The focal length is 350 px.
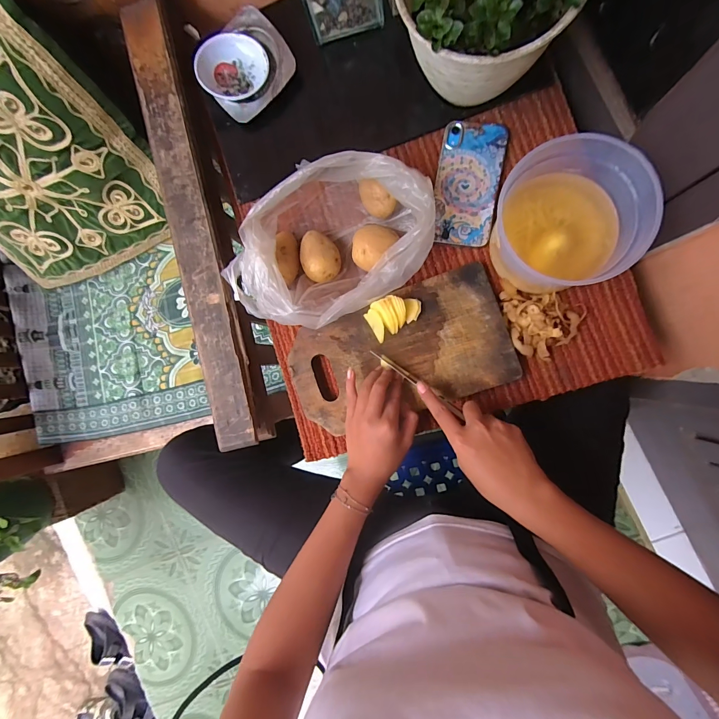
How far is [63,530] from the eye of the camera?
122.4 centimetres

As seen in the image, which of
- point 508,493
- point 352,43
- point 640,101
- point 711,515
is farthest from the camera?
point 711,515

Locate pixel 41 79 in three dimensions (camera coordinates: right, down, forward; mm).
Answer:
(-417, -367, 460)

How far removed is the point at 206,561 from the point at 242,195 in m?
1.034

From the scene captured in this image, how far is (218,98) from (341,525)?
56.6 centimetres

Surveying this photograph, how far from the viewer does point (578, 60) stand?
43.0 cm

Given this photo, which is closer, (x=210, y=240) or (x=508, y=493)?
(x=508, y=493)

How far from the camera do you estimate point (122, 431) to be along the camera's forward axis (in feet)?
2.503

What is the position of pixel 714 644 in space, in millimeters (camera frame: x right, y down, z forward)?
(262, 211, 260)

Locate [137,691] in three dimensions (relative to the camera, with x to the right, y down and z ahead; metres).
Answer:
(-0.718, 1.074, 1.137)

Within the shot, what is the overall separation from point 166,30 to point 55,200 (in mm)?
346

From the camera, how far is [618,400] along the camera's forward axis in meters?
0.469

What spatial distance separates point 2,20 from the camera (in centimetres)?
41.3

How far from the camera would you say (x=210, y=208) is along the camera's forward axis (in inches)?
18.52

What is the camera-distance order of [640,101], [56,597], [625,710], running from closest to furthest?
[625,710], [640,101], [56,597]

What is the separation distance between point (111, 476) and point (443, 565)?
3.356 feet

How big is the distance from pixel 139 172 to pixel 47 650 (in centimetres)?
168.7

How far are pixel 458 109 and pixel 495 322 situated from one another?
0.911ft

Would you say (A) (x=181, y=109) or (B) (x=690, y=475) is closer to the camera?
(A) (x=181, y=109)

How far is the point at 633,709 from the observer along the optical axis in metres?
0.176

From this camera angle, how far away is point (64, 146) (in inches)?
21.27

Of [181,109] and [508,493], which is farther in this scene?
[181,109]

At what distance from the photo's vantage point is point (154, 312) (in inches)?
29.48
